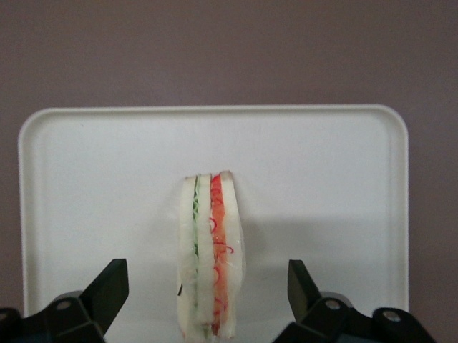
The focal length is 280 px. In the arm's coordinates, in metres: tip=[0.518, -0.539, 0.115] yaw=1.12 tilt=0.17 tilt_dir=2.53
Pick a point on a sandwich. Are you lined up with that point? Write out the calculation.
Sandwich: pixel (210, 254)
Where the gripper would land: (213, 242)
Offset right in the picture ≈ -0.002 m
Offset up in the picture ≈ -0.008 m
Picture right, in the arm's axes = (cos(yaw), sin(yaw)) = (cos(1.12), sin(1.12)) = (0.436, 0.900)
Picture up, in the arm's axes = (-sin(yaw), cos(yaw)) = (-0.900, 0.436)
Move = offset right × picture right + offset up × picture up = -0.002 × (0.436, 0.900) + (-0.008) × (-0.900, 0.436) = (0.006, -0.005) m
Target = tip + move = (0.518, -0.539) + (0.006, -0.005) = (0.524, -0.544) m
Length of the move = √(0.006² + (-0.005)²) = 0.008 m
Lined up (within 0.02 m)? 0.008 < 0.02, so yes
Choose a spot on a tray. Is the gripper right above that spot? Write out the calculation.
Tray: pixel (93, 186)
Where the gripper would land: (213, 242)
Offset right in the picture ≈ -0.117 m
Offset up in the picture ≈ 0.044 m
Picture right, in the arm's axes = (cos(yaw), sin(yaw)) = (cos(1.12), sin(1.12)) = (0.436, 0.900)
Picture up, in the arm's axes = (-sin(yaw), cos(yaw)) = (-0.900, 0.436)
Move = offset right × picture right + offset up × picture up = -0.117 × (0.436, 0.900) + 0.044 × (-0.900, 0.436) = (-0.091, -0.086) m
Target = tip + move = (0.518, -0.539) + (-0.091, -0.086) = (0.427, -0.625) m
Length of the move = √((-0.091)² + (-0.086)²) = 0.125 m
Lined up (within 0.02 m)? 0.125 ≥ 0.02, so no
